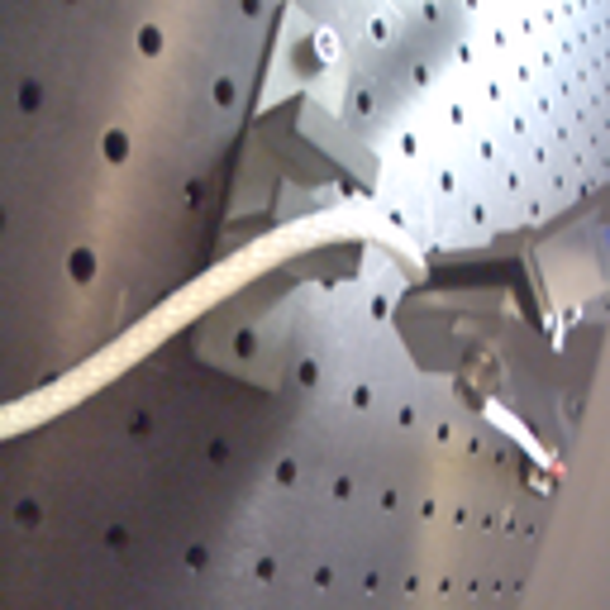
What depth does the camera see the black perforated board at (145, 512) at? 12.5 centimetres
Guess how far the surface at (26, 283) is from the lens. 10.6 centimetres
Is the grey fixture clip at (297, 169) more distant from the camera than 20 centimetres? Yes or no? No
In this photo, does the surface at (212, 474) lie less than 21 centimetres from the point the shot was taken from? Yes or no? Yes
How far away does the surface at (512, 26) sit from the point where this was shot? 23.3 centimetres
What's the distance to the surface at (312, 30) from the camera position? 15.1 centimetres
